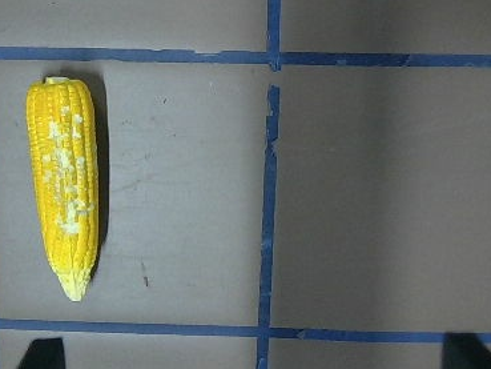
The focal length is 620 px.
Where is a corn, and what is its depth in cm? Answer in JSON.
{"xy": [59, 105], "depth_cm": 44.9}
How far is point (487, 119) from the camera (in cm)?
48.7
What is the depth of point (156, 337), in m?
0.54
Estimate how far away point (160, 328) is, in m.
0.54
